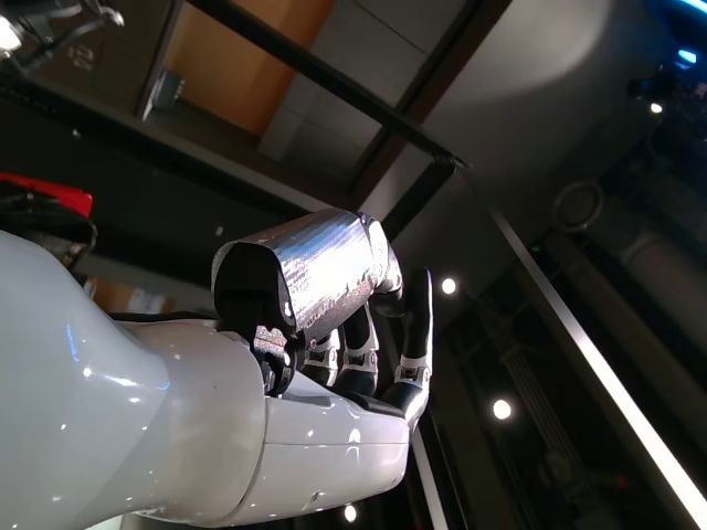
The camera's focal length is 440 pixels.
How much is the distance from the spot at pixel [464, 393] to the spot at pixel [345, 30]?
Options: 3.0 metres | 1.9 metres | 4.7 metres
Answer: 3.0 metres
Need the farther of the spot at pixel [2, 161] and the spot at pixel [488, 483] from the camera.
Options: the spot at pixel [488, 483] | the spot at pixel [2, 161]
Answer: the spot at pixel [488, 483]
Between the spot at pixel [188, 200] and the spot at pixel [2, 161], what's the distance?
Options: 0.6 metres | 1.2 metres
Answer: 1.2 metres
Find the distance between the spot at pixel [646, 346] and the spot at pixel [52, 102].
Options: 1.4 metres | 2.1 metres | 4.8 metres | 3.2 metres
Answer: 3.2 metres
How far is the spot at pixel [646, 346] from me, looking through this camera?
Options: 4.0 metres | 1.3 metres | 2.7 metres | 1.9 metres
Answer: 2.7 metres
The spot at pixel [52, 102] or the spot at pixel [188, 200]: which one is nearer the camera?
Options: the spot at pixel [52, 102] | the spot at pixel [188, 200]
Answer: the spot at pixel [52, 102]
Please verify whether the lens is less than 4.3 metres from the spot at pixel [345, 30].
Options: Yes | No
Answer: Yes
